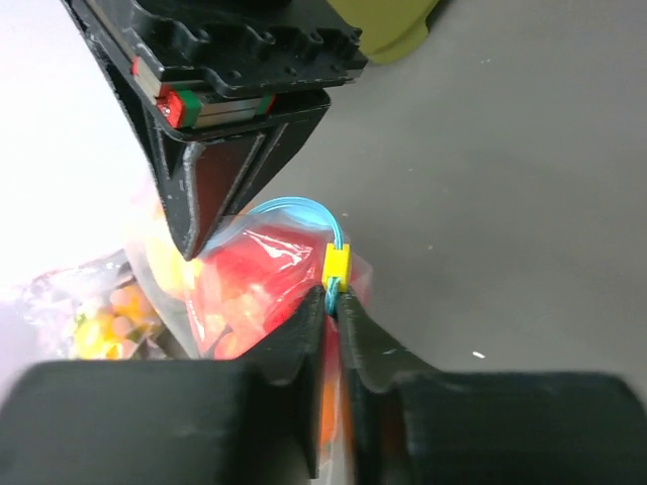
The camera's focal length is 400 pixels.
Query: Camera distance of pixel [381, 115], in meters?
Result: Around 0.401 meters
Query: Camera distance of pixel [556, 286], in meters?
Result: Around 0.240 meters
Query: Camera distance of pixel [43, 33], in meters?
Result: Around 0.516 meters
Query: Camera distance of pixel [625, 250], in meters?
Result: Around 0.222 meters
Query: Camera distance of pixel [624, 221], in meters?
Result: Around 0.227 meters
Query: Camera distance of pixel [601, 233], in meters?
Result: Around 0.233 meters
